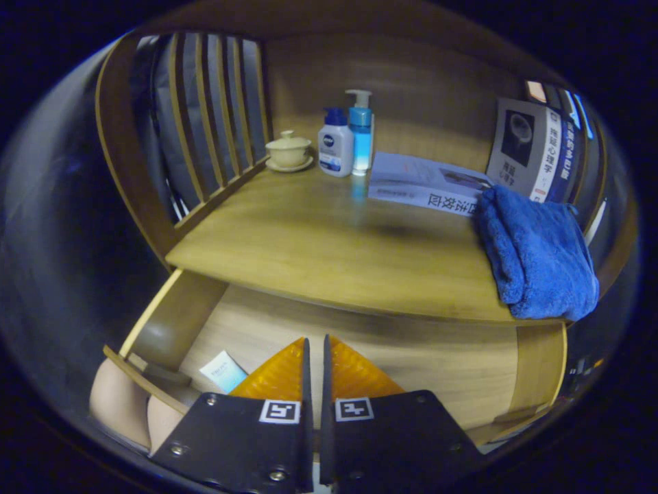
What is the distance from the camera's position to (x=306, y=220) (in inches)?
10.60

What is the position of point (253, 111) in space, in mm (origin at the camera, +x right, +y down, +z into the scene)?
(-139, -299, 337)

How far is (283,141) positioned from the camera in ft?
1.15

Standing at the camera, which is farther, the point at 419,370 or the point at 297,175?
the point at 297,175

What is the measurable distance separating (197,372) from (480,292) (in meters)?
0.35

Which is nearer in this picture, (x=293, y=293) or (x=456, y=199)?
(x=293, y=293)

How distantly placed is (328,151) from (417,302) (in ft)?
0.97

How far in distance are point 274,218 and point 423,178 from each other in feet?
0.73

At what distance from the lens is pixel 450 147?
0.35 metres

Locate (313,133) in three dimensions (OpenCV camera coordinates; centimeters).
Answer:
(-2.8, -26.5, 40.2)

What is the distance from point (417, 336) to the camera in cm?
26.3

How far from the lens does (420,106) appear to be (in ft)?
1.02

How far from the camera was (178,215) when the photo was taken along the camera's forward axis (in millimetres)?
585

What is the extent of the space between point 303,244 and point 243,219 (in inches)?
3.88

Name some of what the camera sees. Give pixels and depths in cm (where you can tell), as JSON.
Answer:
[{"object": "wooden countertop", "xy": [318, 248], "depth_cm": 23.1}, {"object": "folded blue towel", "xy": [537, 254]}, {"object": "pulled-out drawer", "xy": [421, 363], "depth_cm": 23.2}, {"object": "small pale blue tube", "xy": [222, 370], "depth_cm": 21.8}, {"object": "lidded cream cup", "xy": [288, 150], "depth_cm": 35.0}, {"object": "flat book", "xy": [421, 183], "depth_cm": 28.4}]

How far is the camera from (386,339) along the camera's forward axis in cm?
26.4

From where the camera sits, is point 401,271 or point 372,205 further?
point 372,205

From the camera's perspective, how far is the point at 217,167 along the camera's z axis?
0.993 ft
